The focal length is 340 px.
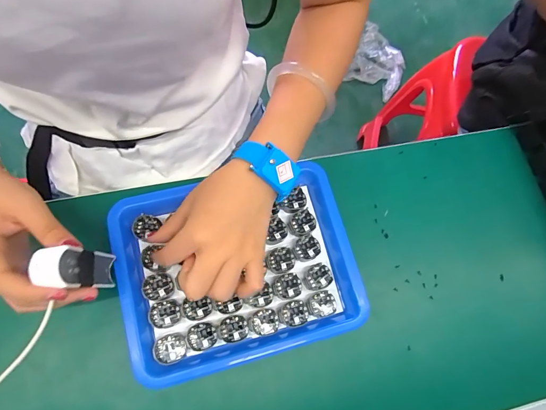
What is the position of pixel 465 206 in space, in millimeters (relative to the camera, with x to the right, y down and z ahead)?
(218, 4, 387)

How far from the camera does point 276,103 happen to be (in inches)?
12.97

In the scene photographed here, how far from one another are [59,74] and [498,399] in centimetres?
46.7

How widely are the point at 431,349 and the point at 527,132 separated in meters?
0.279

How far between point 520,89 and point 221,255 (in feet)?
1.857

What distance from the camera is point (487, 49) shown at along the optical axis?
0.658 meters

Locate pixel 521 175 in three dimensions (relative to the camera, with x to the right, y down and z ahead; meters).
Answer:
(0.293, -0.032, 0.406)

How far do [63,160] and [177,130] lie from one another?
0.426 ft

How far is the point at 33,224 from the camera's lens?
0.253 metres

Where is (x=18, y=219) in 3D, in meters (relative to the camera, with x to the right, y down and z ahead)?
(-0.191, 0.012, 0.254)

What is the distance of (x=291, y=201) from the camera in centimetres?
35.9

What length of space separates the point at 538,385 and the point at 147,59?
0.453 m

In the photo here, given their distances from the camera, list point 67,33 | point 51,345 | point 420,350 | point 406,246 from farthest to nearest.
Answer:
point 406,246, point 420,350, point 51,345, point 67,33

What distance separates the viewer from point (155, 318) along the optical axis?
305 millimetres

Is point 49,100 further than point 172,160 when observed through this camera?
No

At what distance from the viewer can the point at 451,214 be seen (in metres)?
0.382

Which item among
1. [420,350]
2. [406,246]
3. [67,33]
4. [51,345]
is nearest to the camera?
[67,33]

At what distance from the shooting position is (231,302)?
31.6 centimetres

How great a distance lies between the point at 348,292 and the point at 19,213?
0.937 ft

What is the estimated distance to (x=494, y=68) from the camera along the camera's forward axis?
60.5 cm

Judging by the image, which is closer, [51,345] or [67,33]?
[67,33]

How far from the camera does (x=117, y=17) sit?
196 millimetres

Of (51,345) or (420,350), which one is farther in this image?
(420,350)
